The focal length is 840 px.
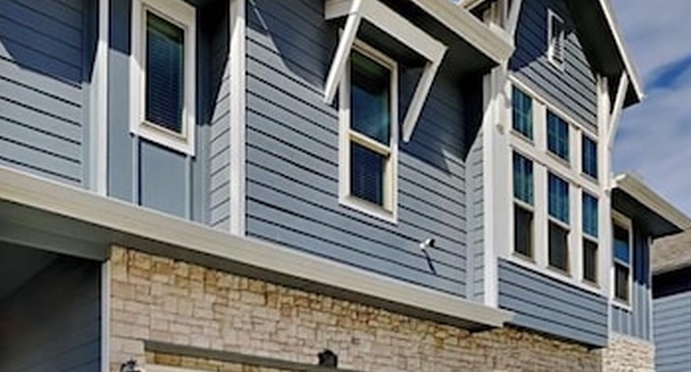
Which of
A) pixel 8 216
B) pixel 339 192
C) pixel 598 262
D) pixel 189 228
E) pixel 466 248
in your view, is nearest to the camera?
pixel 8 216

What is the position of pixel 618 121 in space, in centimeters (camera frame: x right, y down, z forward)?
(449, -105, 1486)

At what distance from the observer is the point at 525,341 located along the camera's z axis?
1226 cm

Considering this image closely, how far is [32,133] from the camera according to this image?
6597mm

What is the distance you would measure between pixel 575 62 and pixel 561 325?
4.18 meters

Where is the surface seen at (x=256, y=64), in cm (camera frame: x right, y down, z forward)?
(-86, -117, 811)

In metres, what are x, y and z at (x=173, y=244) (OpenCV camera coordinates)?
(-1.40, 0.47, 6.74)

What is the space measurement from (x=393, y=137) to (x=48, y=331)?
14.8ft

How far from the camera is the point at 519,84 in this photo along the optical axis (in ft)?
40.0

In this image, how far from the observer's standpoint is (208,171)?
793 centimetres

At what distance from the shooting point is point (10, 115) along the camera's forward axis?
21.1ft

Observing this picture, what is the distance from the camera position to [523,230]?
1203 centimetres

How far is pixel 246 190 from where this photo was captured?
7.79 m

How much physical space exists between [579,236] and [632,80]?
10.3 ft

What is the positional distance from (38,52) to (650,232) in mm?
13099

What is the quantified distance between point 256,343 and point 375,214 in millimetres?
2283

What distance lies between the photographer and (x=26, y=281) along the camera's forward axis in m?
7.78

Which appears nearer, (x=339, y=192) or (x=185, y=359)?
(x=185, y=359)

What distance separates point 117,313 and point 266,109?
2.58 meters

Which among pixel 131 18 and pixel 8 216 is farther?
pixel 131 18

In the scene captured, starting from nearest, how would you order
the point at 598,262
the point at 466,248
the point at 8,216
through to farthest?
the point at 8,216, the point at 466,248, the point at 598,262

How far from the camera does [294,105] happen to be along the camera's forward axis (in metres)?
8.54

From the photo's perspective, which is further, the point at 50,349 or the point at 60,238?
the point at 50,349
